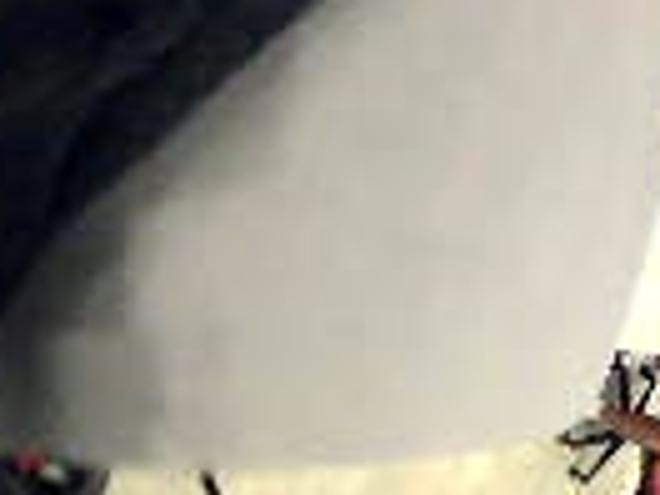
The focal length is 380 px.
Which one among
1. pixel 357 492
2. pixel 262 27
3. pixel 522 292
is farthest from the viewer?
pixel 357 492

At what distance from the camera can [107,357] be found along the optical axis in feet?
0.33

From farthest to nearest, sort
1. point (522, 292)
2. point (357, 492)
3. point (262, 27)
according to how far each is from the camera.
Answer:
point (357, 492) > point (522, 292) > point (262, 27)

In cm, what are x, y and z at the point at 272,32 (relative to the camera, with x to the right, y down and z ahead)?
(-1.7, -5.6, 9.6)

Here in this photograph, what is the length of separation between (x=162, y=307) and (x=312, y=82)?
0.235 feet

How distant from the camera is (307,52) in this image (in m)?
0.10

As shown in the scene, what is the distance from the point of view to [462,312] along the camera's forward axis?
0.13 m

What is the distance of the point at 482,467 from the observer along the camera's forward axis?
136.8cm

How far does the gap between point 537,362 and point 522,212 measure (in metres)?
0.07

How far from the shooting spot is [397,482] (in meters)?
1.25

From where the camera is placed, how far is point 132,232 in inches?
3.86

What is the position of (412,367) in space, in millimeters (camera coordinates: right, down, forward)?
(28, 42, 128)

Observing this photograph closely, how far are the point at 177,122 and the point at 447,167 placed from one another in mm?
77

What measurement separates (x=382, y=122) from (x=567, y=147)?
0.07 m

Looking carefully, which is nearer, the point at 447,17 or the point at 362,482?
the point at 447,17

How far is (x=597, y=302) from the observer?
0.486 feet

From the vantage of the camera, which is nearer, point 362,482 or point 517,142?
point 517,142

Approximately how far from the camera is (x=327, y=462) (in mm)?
128

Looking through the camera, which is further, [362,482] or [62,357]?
[362,482]

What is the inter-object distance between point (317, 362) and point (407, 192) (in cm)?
5.9

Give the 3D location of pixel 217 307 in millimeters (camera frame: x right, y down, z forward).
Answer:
(-32, 16, 107)

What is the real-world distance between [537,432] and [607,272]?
86 millimetres

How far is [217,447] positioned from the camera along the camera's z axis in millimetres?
115
